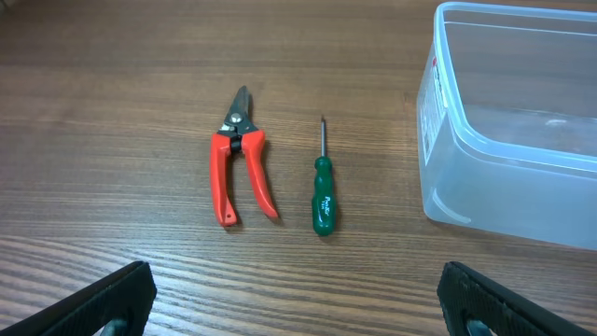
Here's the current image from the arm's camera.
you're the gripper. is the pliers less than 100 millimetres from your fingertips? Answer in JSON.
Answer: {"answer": false}
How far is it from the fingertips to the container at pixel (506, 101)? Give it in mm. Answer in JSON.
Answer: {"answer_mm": 333}
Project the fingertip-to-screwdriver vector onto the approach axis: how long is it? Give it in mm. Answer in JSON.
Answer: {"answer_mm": 129}
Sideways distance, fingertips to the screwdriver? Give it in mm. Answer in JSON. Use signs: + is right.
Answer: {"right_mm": 20}
